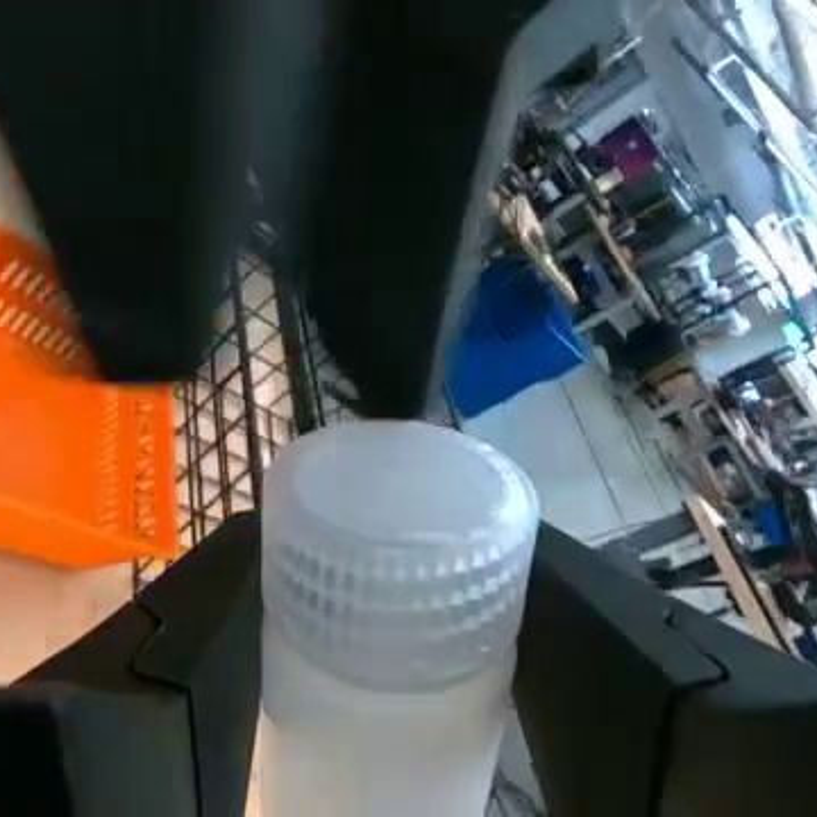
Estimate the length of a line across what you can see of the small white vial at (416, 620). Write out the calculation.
Physical span ≈ 3.0 cm
Edge pixels: (265, 615), (521, 624)
Span in the image = √((521 − 265)² + (624 − 615)²) = 256 px
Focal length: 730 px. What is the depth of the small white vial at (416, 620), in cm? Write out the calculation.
Depth = focal length × physical span ÷ span in the image = 730 × 3.0 ÷ 256 = 8.6 cm
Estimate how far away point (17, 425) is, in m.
0.386
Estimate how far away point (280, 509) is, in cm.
8.7
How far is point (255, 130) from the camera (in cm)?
5.6
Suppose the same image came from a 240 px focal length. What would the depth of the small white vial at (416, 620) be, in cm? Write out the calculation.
Depth = focal length × physical span ÷ span in the image = 240 × 3.0 ÷ 256 = 2.8 cm
